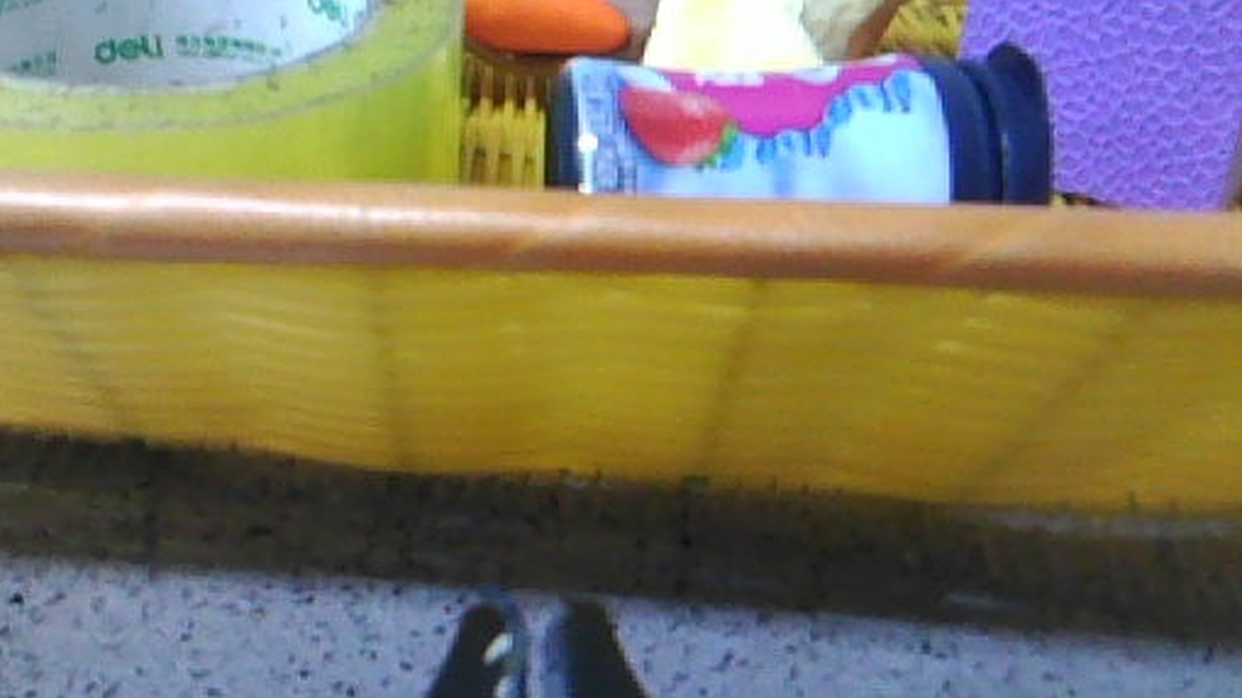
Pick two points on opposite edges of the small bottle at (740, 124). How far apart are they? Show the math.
Physical span ≈ 7.9 cm
Edges: (550, 124), (1050, 124)
Span in the image = 1050 − 550 = 500 px
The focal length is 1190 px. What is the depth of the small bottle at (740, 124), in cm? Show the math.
Depth = focal length × physical span / span in the image = 1190 × 7.9 / 500 = 18.8 cm
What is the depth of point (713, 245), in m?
0.124
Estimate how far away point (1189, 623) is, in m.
0.177
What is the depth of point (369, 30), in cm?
20.8
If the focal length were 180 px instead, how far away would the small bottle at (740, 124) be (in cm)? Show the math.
Depth = focal length × physical span / span in the image = 180 × 7.9 / 500 = 2.8 cm
